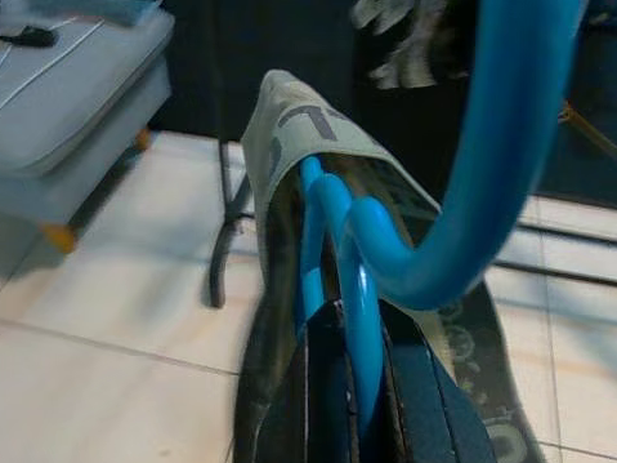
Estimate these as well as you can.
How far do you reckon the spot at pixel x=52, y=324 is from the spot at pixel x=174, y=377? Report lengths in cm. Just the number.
26.2
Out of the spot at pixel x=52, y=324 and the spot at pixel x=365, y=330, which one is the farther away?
spot at pixel x=52, y=324
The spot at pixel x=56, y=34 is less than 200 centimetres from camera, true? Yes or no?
Yes.
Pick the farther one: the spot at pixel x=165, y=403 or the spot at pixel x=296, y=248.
spot at pixel x=165, y=403
